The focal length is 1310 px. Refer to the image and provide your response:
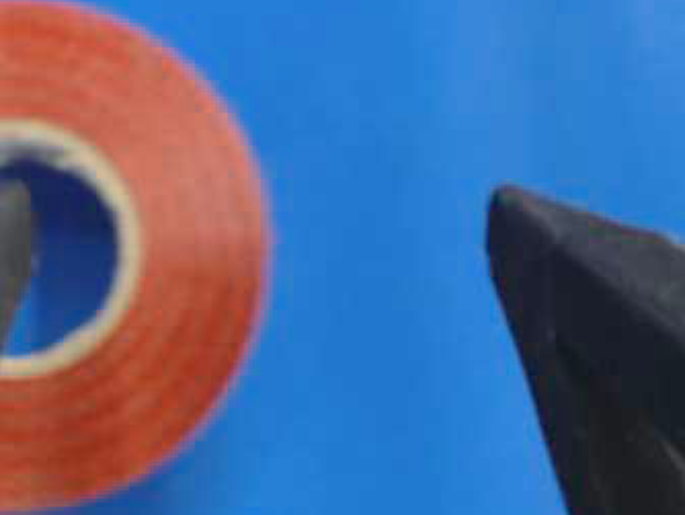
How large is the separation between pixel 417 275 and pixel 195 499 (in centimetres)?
5.2

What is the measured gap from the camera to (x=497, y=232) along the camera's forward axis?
0.164m

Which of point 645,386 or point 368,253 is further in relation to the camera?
point 368,253

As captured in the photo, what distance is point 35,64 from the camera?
0.654 ft

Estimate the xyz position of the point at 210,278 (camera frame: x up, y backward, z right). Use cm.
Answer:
(-0.3, -19.9, -2.0)

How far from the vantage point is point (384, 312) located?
8.72 inches

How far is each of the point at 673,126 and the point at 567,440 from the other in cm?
10.7

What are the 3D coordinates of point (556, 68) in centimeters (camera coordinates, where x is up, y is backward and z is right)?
(3.3, -23.2, 3.8)

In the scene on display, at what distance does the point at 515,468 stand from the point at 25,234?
98mm

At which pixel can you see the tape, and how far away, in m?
(160, 304), 0.197 m

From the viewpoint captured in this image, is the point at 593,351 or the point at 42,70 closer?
the point at 593,351

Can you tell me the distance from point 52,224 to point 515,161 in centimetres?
8.0

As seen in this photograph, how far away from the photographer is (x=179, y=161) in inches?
7.89

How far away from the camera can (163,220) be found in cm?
19.9

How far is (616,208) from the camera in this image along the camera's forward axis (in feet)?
0.756

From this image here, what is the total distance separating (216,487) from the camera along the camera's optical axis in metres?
0.213

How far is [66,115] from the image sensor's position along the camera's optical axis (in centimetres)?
19.9
